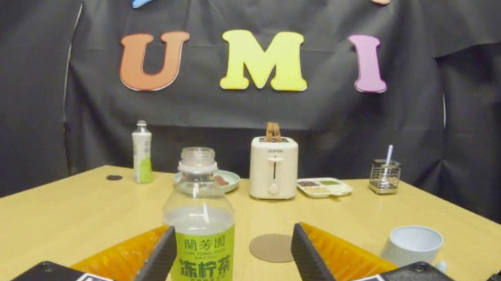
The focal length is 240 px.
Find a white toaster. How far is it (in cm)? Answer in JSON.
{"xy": [273, 157], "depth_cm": 60.8}
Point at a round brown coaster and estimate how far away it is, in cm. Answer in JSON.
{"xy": [270, 248], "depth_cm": 36.4}
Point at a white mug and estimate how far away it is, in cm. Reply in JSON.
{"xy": [414, 242], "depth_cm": 18.8}
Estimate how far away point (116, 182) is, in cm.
68.0
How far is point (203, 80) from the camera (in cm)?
94.7
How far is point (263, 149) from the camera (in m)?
0.615
